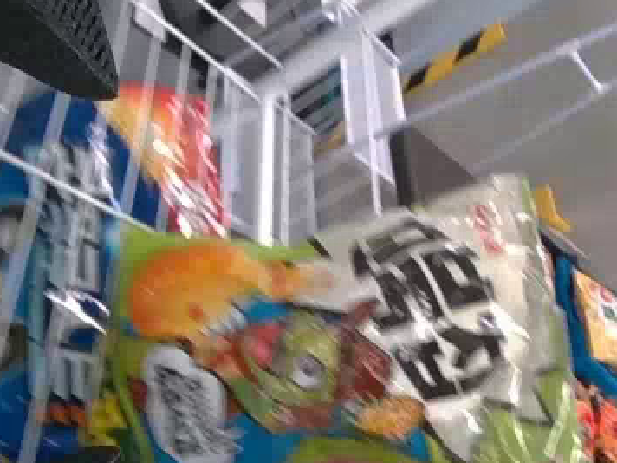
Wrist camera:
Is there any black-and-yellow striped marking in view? Yes, there is a black-and-yellow striped marking near the top.
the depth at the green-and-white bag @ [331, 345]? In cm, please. 28.5 cm
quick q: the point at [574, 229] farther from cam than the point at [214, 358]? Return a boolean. True
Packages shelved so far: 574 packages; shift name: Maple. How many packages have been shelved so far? So far, 574 packages have been shelved.
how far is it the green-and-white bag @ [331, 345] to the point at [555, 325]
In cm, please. 10.2 cm
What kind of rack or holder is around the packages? They are in a white wire rack.
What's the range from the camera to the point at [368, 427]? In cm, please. 26.5 cm
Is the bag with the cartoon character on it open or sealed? It looks sealed.
